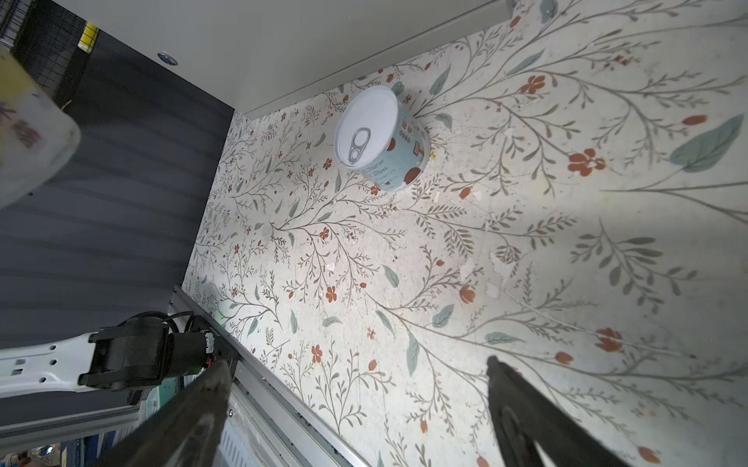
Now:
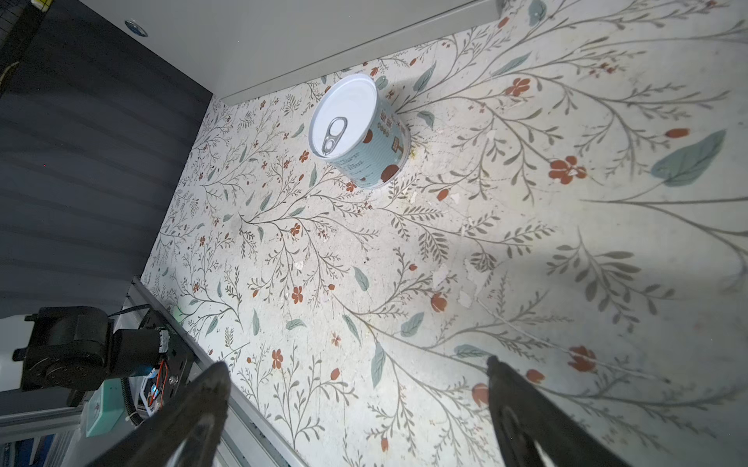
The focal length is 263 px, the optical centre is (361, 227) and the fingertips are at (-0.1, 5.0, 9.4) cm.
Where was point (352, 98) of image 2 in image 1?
[374, 109]
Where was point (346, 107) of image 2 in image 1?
[368, 119]
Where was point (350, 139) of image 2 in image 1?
[374, 148]
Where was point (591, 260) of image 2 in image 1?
[614, 247]
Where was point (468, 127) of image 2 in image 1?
[486, 126]
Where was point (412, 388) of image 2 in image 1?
[446, 374]
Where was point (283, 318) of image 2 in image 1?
[320, 317]
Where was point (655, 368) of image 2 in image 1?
[680, 345]
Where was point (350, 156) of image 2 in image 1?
[375, 164]
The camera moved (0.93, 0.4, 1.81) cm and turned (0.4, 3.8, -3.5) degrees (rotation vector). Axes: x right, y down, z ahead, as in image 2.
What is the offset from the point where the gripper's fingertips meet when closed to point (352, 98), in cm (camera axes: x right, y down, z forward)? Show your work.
Match in image 1: (374, 109)
Lens distortion: small
Without the rotation = (374, 109) rotated by (-0.4, -3.8, 3.5) degrees = (364, 112)
Parallax in y = 112 - 98 = 14 px
Pixels from centre = 112 - 227 = -115 px
Depth = (focal length * move down - pixels from centre * move ahead) / parallax = (263 * 0.4 - (-115) * 1.81) / 14 = (105.2 - (-208.15)) / 14 = 313.35 / 14 = 22.4 cm
Right of the camera: about -0.7 cm
Down from the camera: about -10.4 cm
Offset = (right, down, depth) - fingertips = (-0.7, -10.4, 22.4) - (-0.1, 5.0, 9.4) = (-0.6, -15.4, 13.0) cm
Would closing now pinch that exact spot? no
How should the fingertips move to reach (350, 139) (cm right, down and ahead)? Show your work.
Match in image 1: (374, 148)
Lens distortion: small
Without the rotation = (374, 148) rotated by (-0.4, -3.8, 3.5) degrees = (361, 151)
Parallax in y = 151 - 139 = 12 px
Pixels from centre = 151 - 227 = -76 px
Depth = (focal length * move down - pixels from centre * move ahead) / parallax = (263 * 0.4 - (-76) * 1.81) / 12 = (105.2 - (-137.56)) / 12 = 242.76 / 12 = 20.2 cm
Right of the camera: about -0.8 cm
Down from the camera: about -6.4 cm
Offset = (right, down, depth) - fingertips = (-0.8, -6.4, 20.2) - (-0.1, 5.0, 9.4) = (-0.7, -11.4, 10.8) cm
Would closing now pinch that exact spot? no
